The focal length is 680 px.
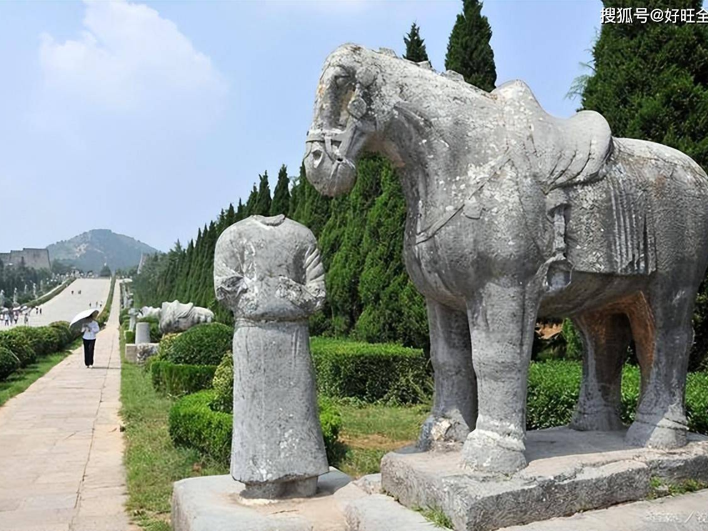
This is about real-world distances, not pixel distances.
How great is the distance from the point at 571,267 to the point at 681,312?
87cm

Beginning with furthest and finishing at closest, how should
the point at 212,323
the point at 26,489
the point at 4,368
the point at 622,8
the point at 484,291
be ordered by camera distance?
the point at 4,368 → the point at 212,323 → the point at 622,8 → the point at 26,489 → the point at 484,291

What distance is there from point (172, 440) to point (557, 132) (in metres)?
6.23

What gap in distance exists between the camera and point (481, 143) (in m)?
3.34

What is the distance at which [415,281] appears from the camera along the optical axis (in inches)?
142

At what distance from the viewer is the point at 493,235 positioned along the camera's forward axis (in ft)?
10.6

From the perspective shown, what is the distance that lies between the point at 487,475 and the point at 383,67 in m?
2.00

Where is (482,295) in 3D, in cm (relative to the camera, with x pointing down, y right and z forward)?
(15, 62, 331)

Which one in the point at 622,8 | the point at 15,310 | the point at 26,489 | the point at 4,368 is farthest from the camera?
the point at 15,310

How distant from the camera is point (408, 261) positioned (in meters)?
3.60

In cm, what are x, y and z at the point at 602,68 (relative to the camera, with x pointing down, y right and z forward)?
(-263, 331, 912)

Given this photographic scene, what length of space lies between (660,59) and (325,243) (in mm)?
10343

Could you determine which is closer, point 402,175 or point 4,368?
point 402,175

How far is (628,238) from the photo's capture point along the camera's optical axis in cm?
354

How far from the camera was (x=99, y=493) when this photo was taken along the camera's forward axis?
6.18 m

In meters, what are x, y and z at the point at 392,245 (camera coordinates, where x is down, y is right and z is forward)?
(-0.39, 0.75, 13.42)

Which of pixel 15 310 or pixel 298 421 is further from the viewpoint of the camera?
pixel 15 310

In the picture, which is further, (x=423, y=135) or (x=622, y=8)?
(x=622, y=8)

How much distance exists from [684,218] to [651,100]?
5331mm

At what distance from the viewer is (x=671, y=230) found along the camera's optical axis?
3682mm

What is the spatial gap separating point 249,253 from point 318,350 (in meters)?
8.29

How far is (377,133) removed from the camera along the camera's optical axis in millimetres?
3365

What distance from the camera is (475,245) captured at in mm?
3231
